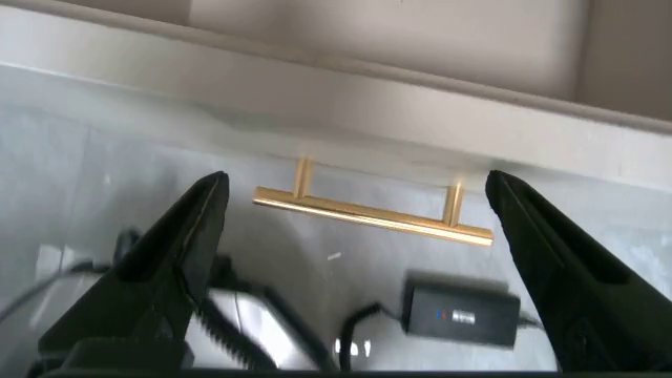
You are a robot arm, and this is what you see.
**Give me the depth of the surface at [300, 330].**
Approximately 39.0 centimetres.

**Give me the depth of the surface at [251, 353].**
Approximately 35.8 centimetres.

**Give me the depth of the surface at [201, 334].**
Approximately 36.0 centimetres.

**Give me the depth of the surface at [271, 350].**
Approximately 36.9 centimetres.

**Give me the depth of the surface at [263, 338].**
Approximately 36.9 centimetres.

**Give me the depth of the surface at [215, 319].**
Approximately 35.9 centimetres.

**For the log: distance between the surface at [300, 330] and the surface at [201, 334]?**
10.6 centimetres or so.

